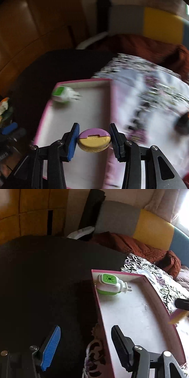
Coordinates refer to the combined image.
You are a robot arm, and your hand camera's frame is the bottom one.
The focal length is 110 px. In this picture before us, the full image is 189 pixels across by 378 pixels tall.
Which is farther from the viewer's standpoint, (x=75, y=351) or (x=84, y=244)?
(x=84, y=244)

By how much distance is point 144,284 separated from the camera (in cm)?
32.7

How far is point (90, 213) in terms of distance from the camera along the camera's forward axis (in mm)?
952

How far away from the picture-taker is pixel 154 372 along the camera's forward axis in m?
0.130

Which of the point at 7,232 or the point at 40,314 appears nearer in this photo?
the point at 40,314

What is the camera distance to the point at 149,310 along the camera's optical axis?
25.5 centimetres

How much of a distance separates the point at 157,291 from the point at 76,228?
4.345 ft

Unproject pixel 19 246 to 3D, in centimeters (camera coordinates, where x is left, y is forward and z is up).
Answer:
(36.9, 41.5, 20.4)

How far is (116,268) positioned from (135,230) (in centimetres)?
73.3

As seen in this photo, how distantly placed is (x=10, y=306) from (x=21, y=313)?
0.134ft

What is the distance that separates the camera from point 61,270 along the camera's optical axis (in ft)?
1.016

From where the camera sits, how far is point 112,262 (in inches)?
16.22

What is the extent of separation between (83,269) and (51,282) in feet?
0.379

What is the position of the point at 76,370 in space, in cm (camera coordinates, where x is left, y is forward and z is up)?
(2.6, 12.7, -13.8)

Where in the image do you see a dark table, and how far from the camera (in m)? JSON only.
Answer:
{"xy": [32, 281], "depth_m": 0.256}

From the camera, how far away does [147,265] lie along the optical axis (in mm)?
465

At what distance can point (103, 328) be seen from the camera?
0.551 ft

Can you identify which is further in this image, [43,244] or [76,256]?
[43,244]
